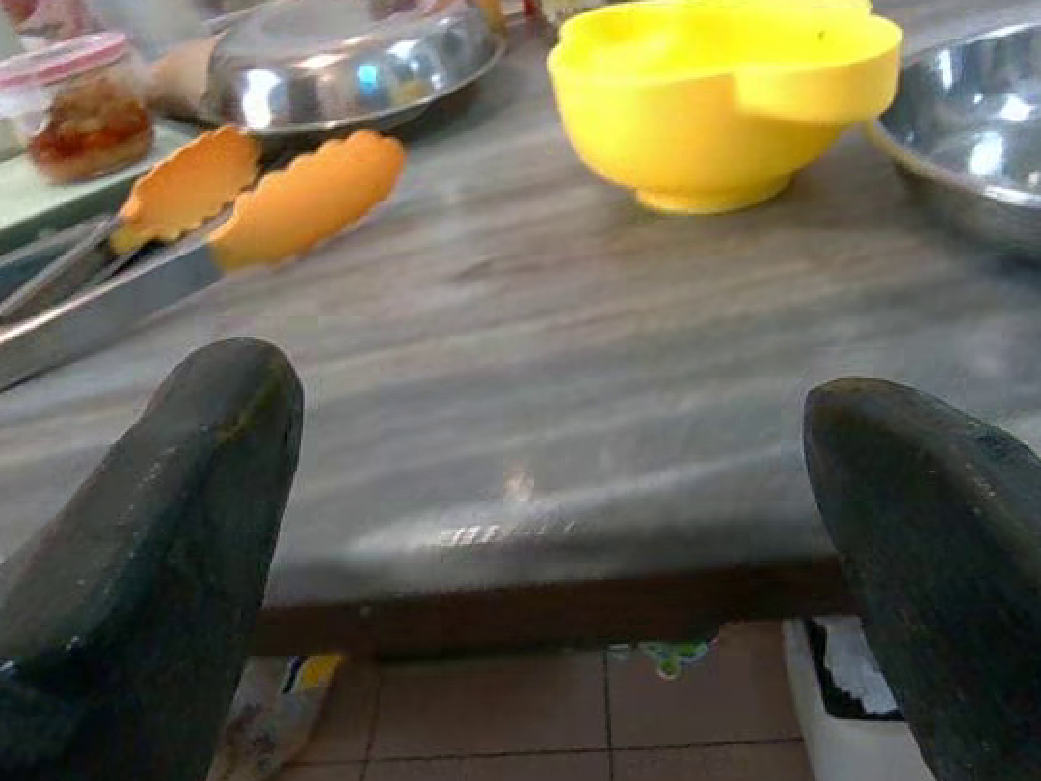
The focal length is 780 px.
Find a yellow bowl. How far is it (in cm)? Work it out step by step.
Location: (725, 85)
Edge pixels: (562, 121), (897, 79)
Size in the image = √((897 - 562)² + (121 - 79)²) = 338 px
Real size ≈ 10.3 cm
Depth = focal length · real size / size in the image = 780 · 10.3 / 338 = 23.8 cm
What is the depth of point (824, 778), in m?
0.76
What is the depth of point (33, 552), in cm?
6.1
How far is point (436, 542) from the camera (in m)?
0.17
